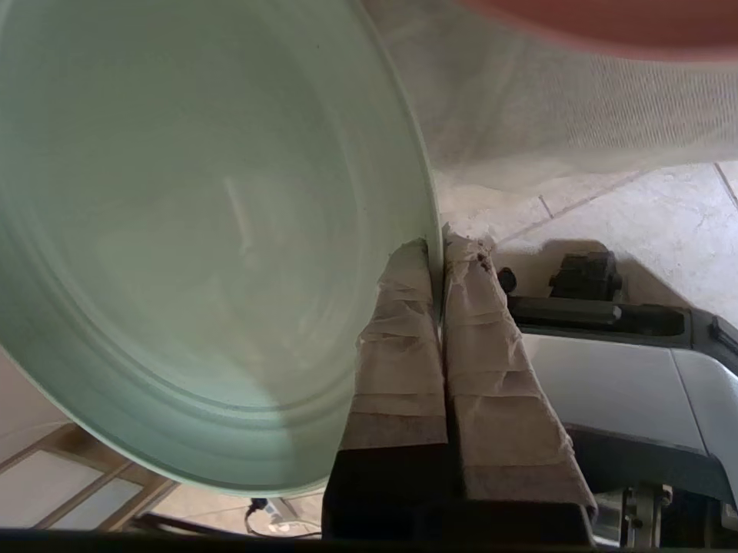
In this picture, how far from the camera is the spot at <165, 38>? The spot at <165, 38> sits about 14.9 cm away.
In this picture, how far from the camera is the spot at <325, 133>? The spot at <325, 133> sits about 14.0 cm away.
In this picture, how far from the camera is the spot at <711, 243>? The spot at <711, 243> sits about 54.3 cm away.
In this picture, how far from the camera is the spot at <589, 191>? The spot at <589, 191> sits about 59.1 cm away.
In this picture, how far from the camera is the spot at <525, 117>? The spot at <525, 117> sits about 15.3 cm away.
In this picture, how far from the camera is the spot at <239, 33>? The spot at <239, 33> sits about 13.7 cm away.
